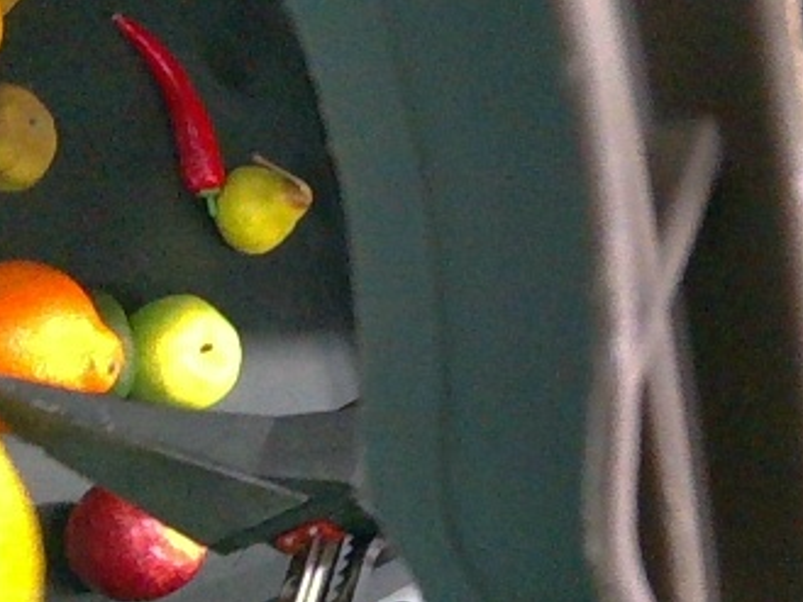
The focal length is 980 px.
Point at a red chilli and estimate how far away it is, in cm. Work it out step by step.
Pixel: (201, 162)
Opposite edges: (145, 31), (216, 194)
Span in pixels = √((216 - 145)² + (194 - 31)²) = 178 px
True span ≈ 13.3 cm
Depth = focal length · true span / span in pixels = 980 · 13.3 / 178 = 73.2 cm
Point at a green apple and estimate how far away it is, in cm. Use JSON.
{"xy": [184, 339], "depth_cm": 61.2}
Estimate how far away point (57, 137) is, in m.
0.629
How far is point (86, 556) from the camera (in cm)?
53.3
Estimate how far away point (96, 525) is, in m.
0.533
